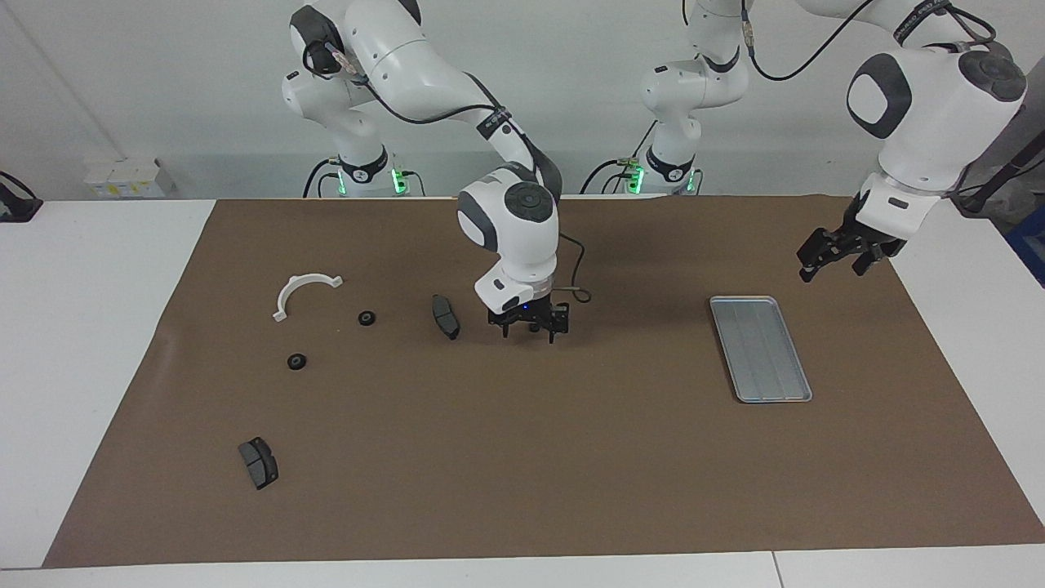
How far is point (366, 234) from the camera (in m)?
1.169
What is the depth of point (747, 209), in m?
1.226
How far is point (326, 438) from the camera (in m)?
0.882
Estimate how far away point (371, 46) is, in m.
0.726
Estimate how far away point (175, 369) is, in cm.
94.8
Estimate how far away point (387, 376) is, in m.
0.954
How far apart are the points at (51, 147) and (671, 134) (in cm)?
211.6
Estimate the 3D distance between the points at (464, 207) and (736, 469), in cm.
63.8
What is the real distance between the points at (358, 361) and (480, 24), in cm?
111.2
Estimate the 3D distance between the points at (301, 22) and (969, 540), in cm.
133.9
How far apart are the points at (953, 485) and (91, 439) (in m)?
1.487
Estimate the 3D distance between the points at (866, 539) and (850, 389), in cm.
27.2
